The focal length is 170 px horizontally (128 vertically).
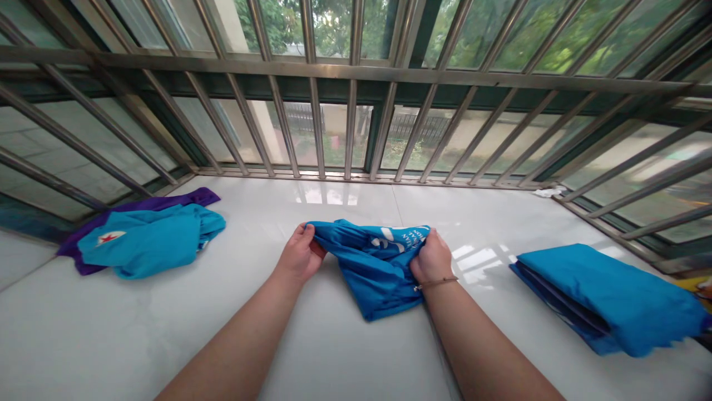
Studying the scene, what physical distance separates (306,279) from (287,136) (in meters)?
0.532

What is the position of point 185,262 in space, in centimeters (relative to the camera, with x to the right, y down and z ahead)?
(-36.6, 19.7, 38.0)

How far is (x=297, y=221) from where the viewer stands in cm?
60.1

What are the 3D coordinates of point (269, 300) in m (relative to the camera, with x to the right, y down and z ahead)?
(-0.133, 0.228, 0.282)

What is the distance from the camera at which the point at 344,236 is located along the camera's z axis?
1.196 ft

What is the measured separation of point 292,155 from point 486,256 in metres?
1.254

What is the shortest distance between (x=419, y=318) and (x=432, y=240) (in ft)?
0.629

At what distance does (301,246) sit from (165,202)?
0.471m

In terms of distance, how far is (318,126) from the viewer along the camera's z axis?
1.672ft

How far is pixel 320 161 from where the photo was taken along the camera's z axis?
0.626m

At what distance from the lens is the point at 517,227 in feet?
2.583

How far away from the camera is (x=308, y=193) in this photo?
2.600 ft

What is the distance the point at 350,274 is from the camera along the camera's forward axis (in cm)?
35.0

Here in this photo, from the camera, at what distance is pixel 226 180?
2.215 ft

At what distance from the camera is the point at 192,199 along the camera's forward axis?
53.4 cm

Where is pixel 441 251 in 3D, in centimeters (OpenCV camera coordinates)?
(17.7, 14.7, 33.8)
